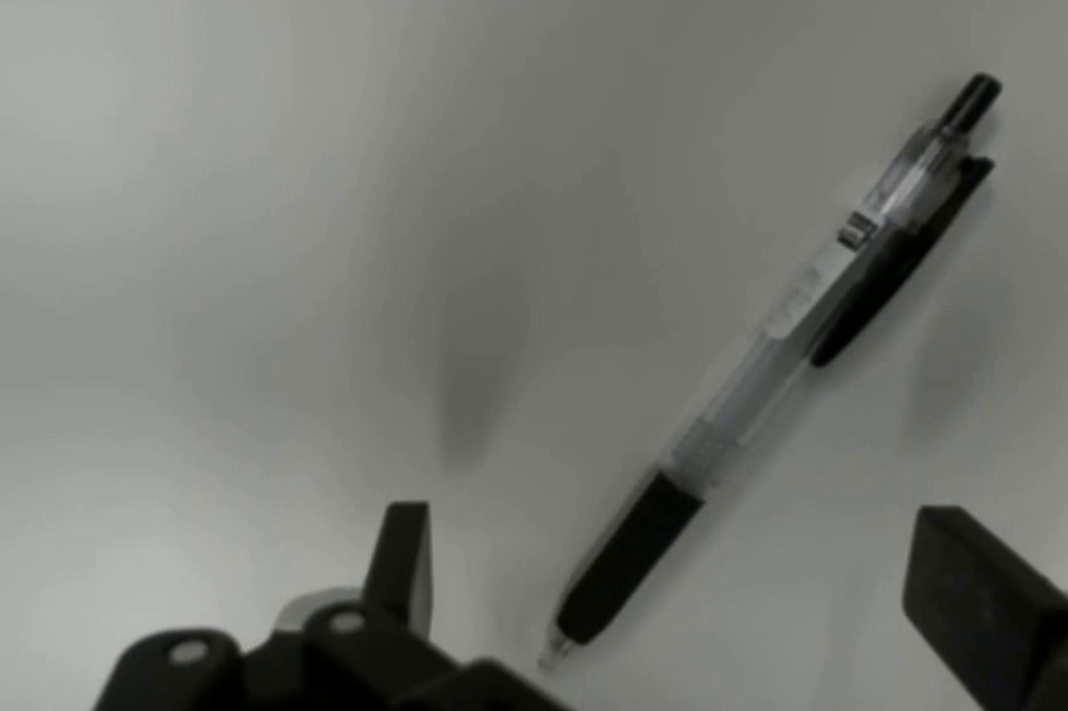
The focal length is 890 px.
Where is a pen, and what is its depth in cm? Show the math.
Position in the image: (858, 271)
Edges: (545, 647), (970, 134)
Apparent size = √((970 − 545)² + (647 − 134)²) = 666 px
True size ≈ 12.7 cm
Distance from the camera = focal length × true size ÷ apparent size = 890 × 12.7 ÷ 666 = 17.0 cm
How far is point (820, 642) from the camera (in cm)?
19.7
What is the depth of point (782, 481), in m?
0.181
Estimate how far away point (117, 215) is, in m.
0.150
